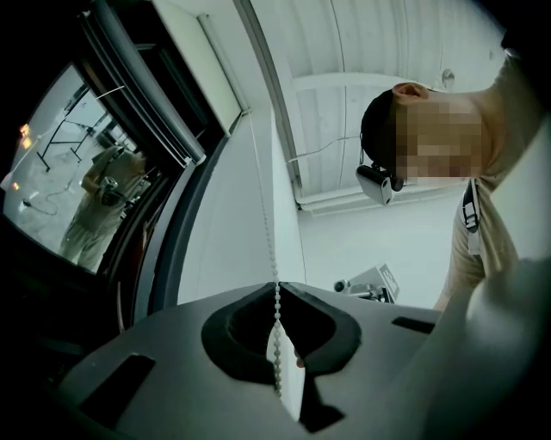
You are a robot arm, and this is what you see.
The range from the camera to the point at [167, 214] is 0.283 meters.
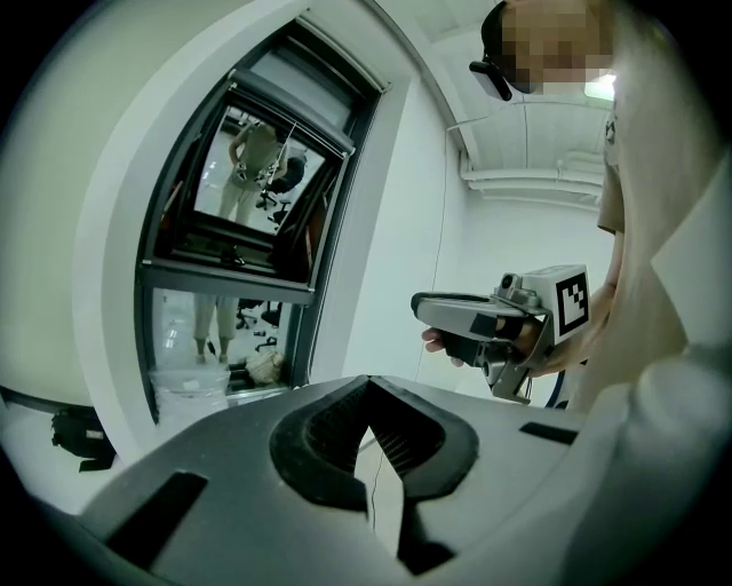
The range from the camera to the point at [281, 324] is 1.082 meters.
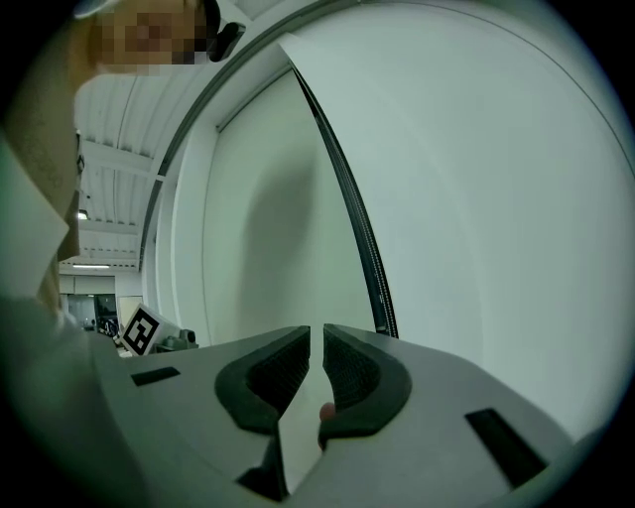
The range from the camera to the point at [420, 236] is 0.138 meters.
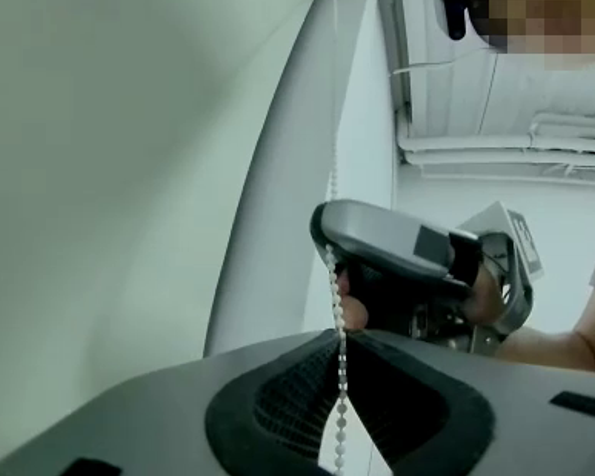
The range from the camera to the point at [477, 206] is 1.539 meters.
